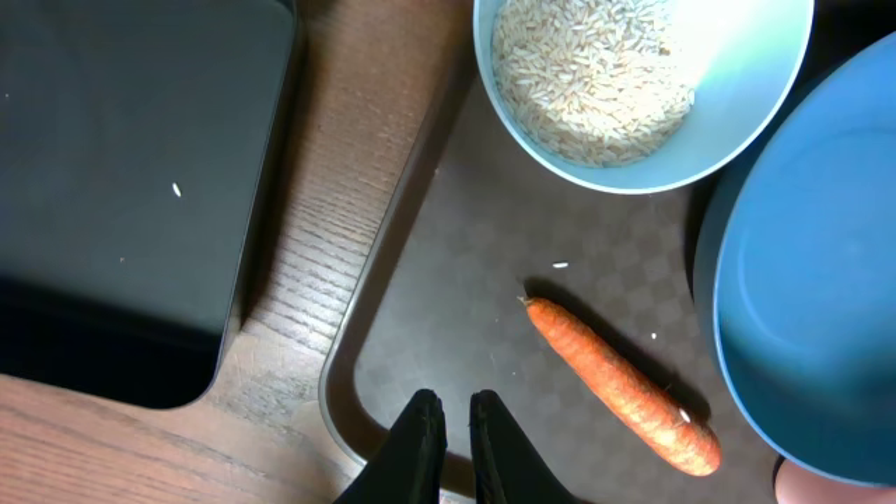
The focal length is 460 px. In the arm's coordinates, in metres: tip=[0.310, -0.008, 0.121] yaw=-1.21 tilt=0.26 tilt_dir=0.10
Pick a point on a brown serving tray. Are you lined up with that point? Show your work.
Brown serving tray: at (490, 219)
Going straight down, the gripper lands at: (432, 267)
Gap right in the image ≈ 0.027 m
Gap up in the image ≈ 0.024 m
Image right, in the arm's axes = (cos(yaw), sin(yaw)) = (cos(-1.21), sin(-1.21)) = (0.353, -0.936)
Image up, in the arm's axes = (-sin(yaw), cos(yaw)) = (0.936, 0.353)
Move = gap right * image right + gap up * image up = 0.027 * (0.353, -0.936) + 0.024 * (0.936, 0.353) = (0.032, -0.017) m
Target = tip + move = (0.310, -0.008) + (0.032, -0.017) = (0.342, -0.025) m
Length of the move = sqrt(0.032^2 + (-0.017)^2) = 0.036 m
Lined up (within 0.02 m)? 0.036 >= 0.02, so no
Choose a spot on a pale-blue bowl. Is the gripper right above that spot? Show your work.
Pale-blue bowl: at (748, 34)
Going straight down, the gripper lands at: (432, 267)
Gap right in the image ≈ 0.123 m
Gap up in the image ≈ 0.101 m
Image right, in the arm's axes = (cos(yaw), sin(yaw)) = (cos(-1.21), sin(-1.21)) = (0.353, -0.936)
Image up, in the arm's axes = (-sin(yaw), cos(yaw)) = (0.936, 0.353)
Move = gap right * image right + gap up * image up = 0.123 * (0.353, -0.936) + 0.101 * (0.936, 0.353) = (0.138, -0.079) m
Target = tip + move = (0.310, -0.008) + (0.138, -0.079) = (0.448, -0.087) m
Length of the move = sqrt(0.138^2 + (-0.079)^2) = 0.159 m
Lined up (within 0.02 m)? 0.159 >= 0.02, so no
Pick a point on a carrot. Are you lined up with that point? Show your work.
Carrot: at (679, 438)
Going straight down, the gripper lands at: (432, 267)
Gap right in the image ≈ 0.118 m
Gap up in the image ≈ -0.079 m
Image right, in the arm's axes = (cos(yaw), sin(yaw)) = (cos(-1.21), sin(-1.21)) = (0.353, -0.936)
Image up, in the arm's axes = (-sin(yaw), cos(yaw)) = (0.936, 0.353)
Move = gap right * image right + gap up * image up = 0.118 * (0.353, -0.936) + (-0.079) * (0.936, 0.353) = (-0.032, -0.138) m
Target = tip + move = (0.310, -0.008) + (-0.032, -0.138) = (0.278, -0.146) m
Length of the move = sqrt((-0.032)^2 + (-0.138)^2) = 0.142 m
Lined up (within 0.02 m)? 0.142 >= 0.02, so no
